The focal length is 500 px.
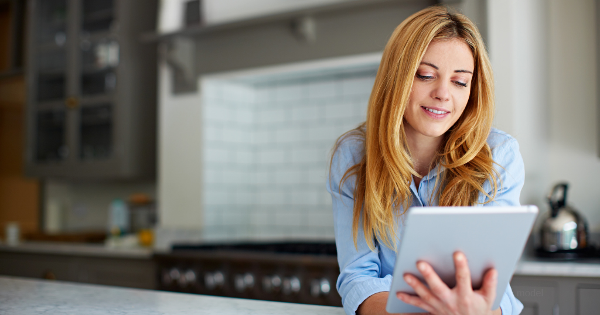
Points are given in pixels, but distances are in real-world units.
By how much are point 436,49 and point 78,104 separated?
327 centimetres

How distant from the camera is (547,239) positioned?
7.68 feet

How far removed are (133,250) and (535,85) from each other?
2582 millimetres

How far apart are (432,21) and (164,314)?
909mm

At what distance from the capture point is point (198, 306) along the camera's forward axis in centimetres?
120

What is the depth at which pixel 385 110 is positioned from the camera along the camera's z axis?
1194mm

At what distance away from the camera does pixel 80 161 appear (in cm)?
375

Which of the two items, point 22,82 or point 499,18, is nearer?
point 499,18

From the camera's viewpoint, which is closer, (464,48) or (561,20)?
(464,48)

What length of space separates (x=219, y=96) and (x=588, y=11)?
2237 mm

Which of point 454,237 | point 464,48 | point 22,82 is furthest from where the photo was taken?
point 22,82

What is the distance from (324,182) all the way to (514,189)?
2.09 m

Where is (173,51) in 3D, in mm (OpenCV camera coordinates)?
(-837, -701, 3297)

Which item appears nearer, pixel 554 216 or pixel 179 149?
pixel 554 216

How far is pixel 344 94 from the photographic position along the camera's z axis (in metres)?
3.20

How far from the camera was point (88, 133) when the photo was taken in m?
3.75

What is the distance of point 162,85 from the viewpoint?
3.44 m

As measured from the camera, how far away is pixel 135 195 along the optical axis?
13.2 feet

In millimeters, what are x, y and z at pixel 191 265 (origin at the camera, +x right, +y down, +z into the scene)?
(-640, 636, 2928)

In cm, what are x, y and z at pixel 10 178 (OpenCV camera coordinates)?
(-278, 20, 477)

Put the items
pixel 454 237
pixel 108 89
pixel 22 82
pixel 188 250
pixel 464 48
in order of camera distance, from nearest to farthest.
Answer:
1. pixel 454 237
2. pixel 464 48
3. pixel 188 250
4. pixel 108 89
5. pixel 22 82

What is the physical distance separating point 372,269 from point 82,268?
9.24ft

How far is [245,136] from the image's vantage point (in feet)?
11.5
